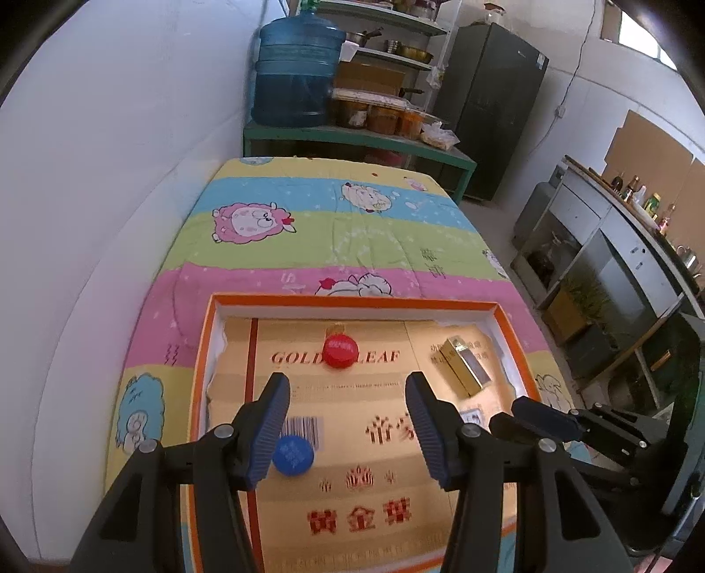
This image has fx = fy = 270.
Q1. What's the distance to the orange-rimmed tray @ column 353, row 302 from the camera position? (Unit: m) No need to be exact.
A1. 0.25m

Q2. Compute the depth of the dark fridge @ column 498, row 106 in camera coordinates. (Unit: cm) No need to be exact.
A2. 129cm

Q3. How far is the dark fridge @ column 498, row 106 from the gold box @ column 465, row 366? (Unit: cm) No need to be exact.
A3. 204cm

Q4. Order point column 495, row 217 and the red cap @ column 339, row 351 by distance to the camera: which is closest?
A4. the red cap @ column 339, row 351

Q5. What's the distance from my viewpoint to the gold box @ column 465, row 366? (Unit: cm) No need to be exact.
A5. 23cm

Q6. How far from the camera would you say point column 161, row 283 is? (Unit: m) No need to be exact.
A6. 0.25m

